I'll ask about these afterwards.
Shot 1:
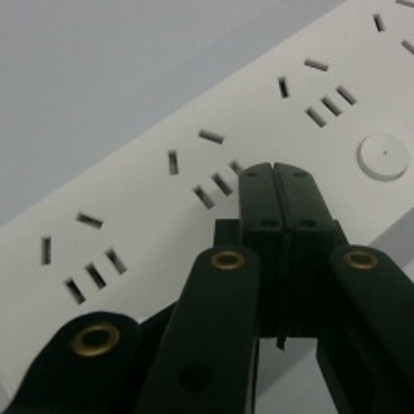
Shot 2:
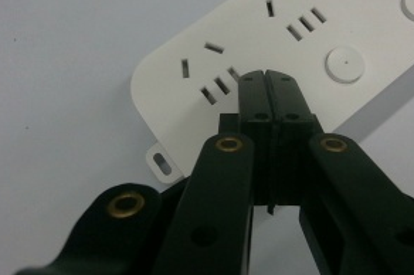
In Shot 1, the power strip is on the right.
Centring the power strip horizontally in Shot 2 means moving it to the left.
